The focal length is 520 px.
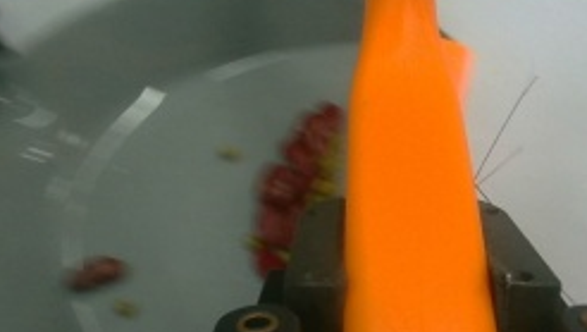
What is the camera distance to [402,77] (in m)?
0.107

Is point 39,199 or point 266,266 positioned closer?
point 266,266

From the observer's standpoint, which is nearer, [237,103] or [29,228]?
[29,228]

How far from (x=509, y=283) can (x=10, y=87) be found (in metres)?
0.184

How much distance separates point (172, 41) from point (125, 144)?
0.147ft

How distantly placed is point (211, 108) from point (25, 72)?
0.065m

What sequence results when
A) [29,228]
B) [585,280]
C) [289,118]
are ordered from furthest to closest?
1. [289,118]
2. [29,228]
3. [585,280]

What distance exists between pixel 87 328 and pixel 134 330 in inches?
0.63

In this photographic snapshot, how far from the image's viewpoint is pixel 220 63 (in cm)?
22.7

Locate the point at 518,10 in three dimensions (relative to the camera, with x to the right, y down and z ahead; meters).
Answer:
(0.097, -0.067, 0.220)

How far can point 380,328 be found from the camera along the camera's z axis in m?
0.073

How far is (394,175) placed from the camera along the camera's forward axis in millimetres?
91

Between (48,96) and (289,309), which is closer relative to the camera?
(289,309)

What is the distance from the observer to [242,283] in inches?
6.51

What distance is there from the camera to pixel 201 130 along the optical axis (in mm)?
210

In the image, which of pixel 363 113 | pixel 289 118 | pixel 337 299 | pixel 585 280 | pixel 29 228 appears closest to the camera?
pixel 337 299

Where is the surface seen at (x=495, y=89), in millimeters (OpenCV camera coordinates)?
(78, -29, 195)

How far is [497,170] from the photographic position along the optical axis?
17.2 cm

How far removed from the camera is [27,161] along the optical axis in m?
0.196

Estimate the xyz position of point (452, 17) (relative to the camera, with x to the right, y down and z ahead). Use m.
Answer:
(0.069, -0.064, 0.225)

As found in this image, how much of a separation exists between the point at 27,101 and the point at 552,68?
0.195 m

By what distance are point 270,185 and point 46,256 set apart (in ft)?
0.255

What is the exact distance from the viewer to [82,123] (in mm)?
209
